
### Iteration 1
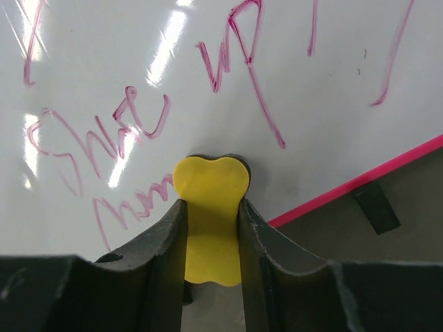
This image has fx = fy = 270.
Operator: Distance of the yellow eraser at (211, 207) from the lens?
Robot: 5.4 in

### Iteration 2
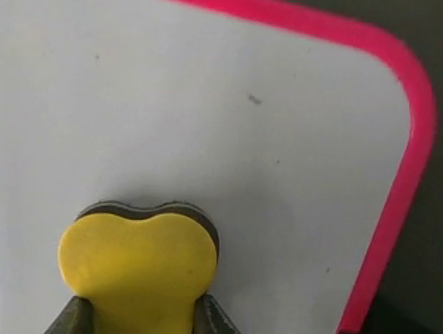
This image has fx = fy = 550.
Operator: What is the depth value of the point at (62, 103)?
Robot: 5.8 in
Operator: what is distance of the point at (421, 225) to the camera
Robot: 6.4 in
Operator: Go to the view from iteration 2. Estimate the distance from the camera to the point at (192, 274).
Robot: 5.1 in
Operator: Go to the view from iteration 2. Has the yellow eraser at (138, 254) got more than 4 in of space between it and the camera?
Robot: yes

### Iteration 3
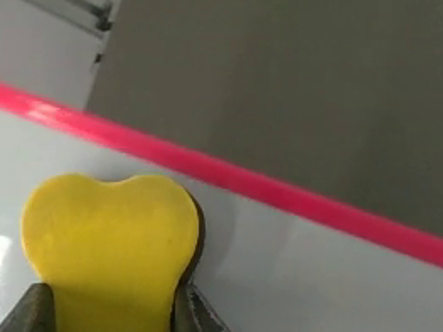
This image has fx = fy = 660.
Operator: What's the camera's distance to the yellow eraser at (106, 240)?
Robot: 5.4 in
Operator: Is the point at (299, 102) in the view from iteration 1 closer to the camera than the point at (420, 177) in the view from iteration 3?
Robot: yes

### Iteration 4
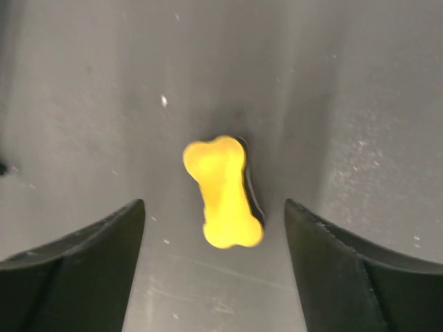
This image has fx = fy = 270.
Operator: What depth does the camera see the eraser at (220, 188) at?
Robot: 6.6 in
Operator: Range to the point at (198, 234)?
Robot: 8.0 in
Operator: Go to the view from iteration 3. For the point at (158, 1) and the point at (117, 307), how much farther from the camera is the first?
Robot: 14.2 in
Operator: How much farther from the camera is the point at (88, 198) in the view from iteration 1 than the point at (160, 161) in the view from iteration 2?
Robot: 1.2 in
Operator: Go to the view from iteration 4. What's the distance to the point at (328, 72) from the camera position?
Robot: 6.0 in
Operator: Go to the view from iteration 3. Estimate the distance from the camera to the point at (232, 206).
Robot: 6.1 in
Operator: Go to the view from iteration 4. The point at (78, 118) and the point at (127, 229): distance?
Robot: 5.0 in
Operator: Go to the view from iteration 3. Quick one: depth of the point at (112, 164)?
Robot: 6.3 in
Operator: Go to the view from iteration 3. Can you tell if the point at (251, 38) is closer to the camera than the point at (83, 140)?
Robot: no
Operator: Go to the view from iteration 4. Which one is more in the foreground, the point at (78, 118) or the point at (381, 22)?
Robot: the point at (381, 22)
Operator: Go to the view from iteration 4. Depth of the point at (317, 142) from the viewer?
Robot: 6.4 in
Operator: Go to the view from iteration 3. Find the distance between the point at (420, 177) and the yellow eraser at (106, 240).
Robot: 7.5 in
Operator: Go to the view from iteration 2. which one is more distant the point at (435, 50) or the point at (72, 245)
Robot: the point at (435, 50)
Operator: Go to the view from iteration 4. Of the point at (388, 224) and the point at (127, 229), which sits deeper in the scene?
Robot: the point at (388, 224)
